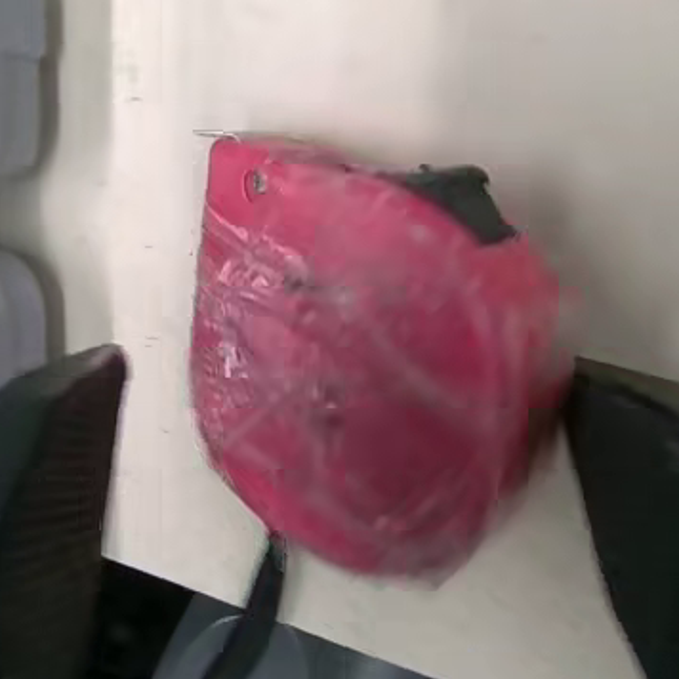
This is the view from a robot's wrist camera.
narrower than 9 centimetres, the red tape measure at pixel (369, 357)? Yes
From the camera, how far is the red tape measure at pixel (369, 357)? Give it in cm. 8.7 centimetres
